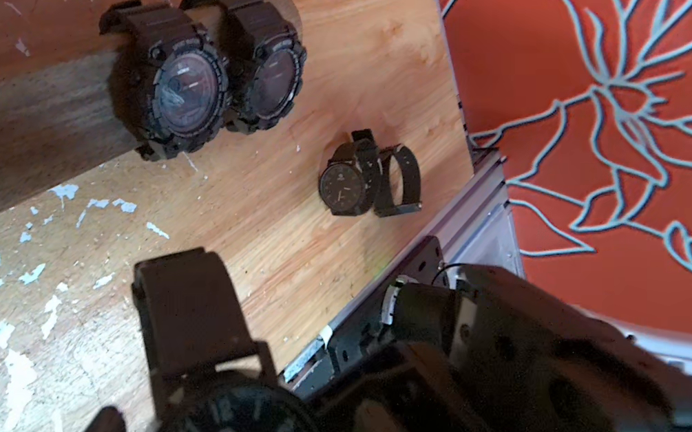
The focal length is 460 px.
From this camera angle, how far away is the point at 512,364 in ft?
0.45

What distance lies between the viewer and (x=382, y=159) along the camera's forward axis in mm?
459

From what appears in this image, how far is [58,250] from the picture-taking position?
0.781ft

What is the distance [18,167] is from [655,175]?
68.9cm

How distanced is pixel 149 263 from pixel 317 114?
1.018 ft

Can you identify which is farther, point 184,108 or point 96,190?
point 96,190

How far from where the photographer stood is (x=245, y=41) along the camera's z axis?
22.1 cm

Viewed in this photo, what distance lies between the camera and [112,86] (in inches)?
7.03

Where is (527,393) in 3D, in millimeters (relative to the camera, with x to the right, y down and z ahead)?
(42, 40, 133)

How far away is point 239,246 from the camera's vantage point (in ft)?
1.13

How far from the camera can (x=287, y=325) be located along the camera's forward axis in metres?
0.39

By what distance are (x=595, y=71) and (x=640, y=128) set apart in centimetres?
7.9

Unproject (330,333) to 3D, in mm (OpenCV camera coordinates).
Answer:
(-19, 96, 434)

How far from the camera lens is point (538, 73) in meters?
0.65

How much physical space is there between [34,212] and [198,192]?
112mm

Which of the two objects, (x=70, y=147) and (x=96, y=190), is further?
(x=96, y=190)

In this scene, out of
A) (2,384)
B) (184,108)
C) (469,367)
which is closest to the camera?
(469,367)

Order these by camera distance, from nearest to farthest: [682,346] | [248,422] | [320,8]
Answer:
1. [248,422]
2. [320,8]
3. [682,346]

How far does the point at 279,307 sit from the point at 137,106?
0.759 ft

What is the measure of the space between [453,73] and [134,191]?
18.74 inches

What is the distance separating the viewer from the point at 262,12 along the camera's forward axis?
0.23 m

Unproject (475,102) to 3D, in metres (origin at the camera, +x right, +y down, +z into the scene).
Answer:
(0.173, -0.154, 0.708)

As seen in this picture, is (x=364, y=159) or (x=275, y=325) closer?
(x=275, y=325)
